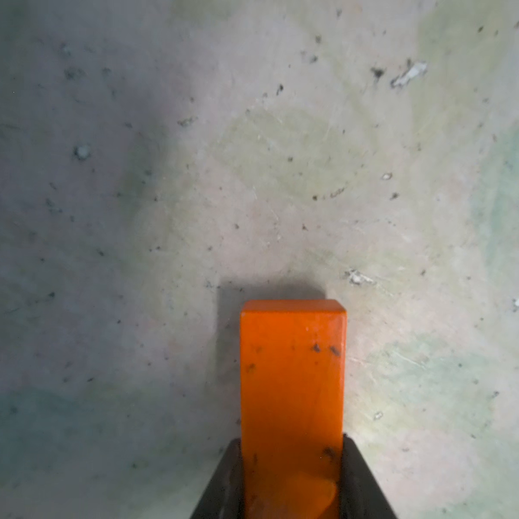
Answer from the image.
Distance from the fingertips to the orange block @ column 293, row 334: 41 mm.
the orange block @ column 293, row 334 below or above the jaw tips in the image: Above.
